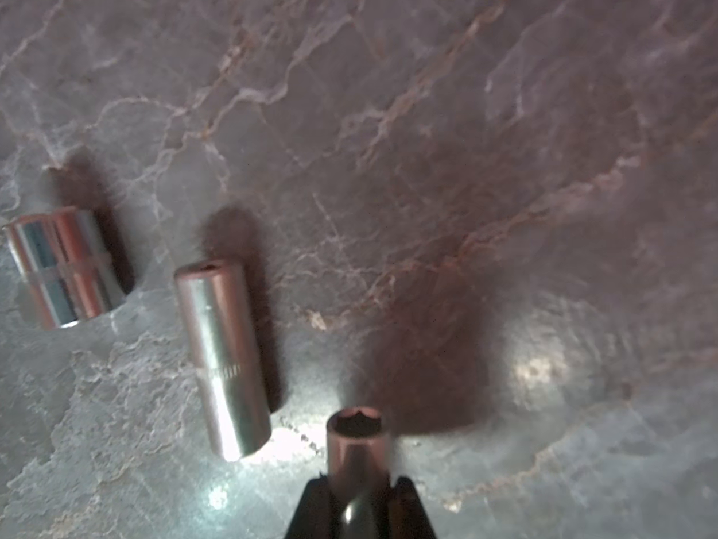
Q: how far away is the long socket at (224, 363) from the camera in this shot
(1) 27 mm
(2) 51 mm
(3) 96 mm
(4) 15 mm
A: (3)
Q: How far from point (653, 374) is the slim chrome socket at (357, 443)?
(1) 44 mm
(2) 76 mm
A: (2)
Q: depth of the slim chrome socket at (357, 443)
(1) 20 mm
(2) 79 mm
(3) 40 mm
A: (2)
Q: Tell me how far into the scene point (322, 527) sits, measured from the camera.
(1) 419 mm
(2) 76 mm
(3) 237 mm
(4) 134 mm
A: (2)
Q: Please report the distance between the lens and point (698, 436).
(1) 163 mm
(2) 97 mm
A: (2)
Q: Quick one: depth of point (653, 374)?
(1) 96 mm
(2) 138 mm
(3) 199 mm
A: (1)
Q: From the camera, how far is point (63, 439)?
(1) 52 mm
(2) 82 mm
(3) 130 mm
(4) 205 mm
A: (3)
